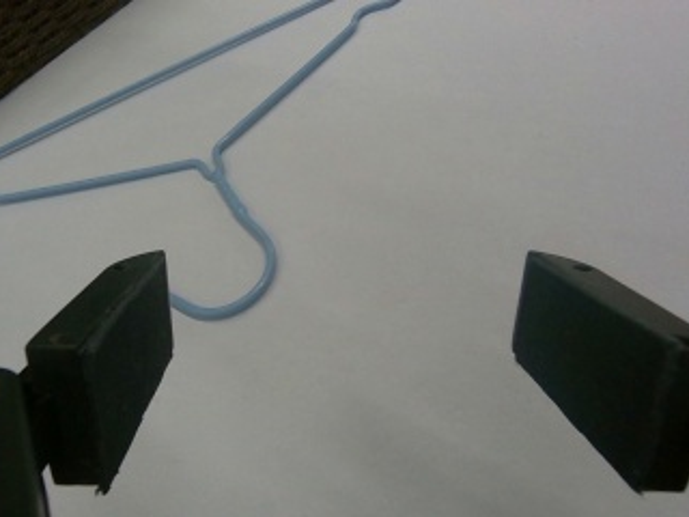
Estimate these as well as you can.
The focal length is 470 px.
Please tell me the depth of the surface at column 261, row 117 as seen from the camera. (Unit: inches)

10.4 inches

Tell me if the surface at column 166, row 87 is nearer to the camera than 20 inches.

yes

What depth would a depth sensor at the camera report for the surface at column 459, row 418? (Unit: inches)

6.2 inches

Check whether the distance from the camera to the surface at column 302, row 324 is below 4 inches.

no

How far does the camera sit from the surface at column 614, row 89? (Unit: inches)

9.3 inches

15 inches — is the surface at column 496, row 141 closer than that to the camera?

yes

